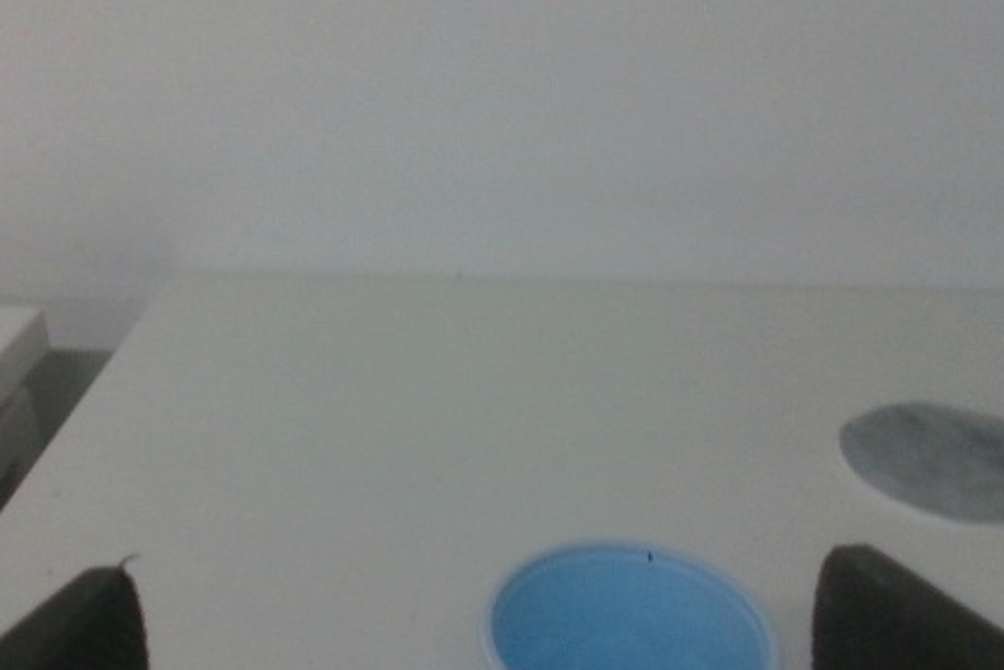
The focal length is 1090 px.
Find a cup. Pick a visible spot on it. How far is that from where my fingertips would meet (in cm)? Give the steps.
Where the fingertips would meet: at (491, 624), depth ≈ 11.9 cm
Cup: at (630, 644), depth ≈ 30.7 cm
Forward = object depth - fingertip depth = 30.7 - 11.9 = 18.8 cm
Right of the fingertips ≈ 4.5 cm
Down from the fingertips ≈ 5.1 cm
Straight-line distance = sqrt(forward^2 + right^2 + down^2) = sqrt(18.8^2 + 4.5^2 + 5.1^2) = 20.0 cm
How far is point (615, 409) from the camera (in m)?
0.507
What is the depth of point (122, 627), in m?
0.109
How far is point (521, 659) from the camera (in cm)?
29.2
